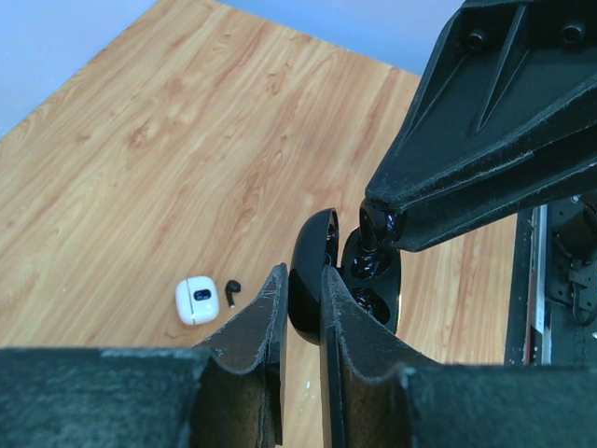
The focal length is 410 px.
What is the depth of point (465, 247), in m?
0.56
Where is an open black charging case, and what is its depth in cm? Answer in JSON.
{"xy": [310, 245], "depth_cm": 14.8}
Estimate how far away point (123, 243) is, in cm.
48.4
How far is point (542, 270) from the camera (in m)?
0.55
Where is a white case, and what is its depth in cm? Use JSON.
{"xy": [196, 301], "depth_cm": 43.9}
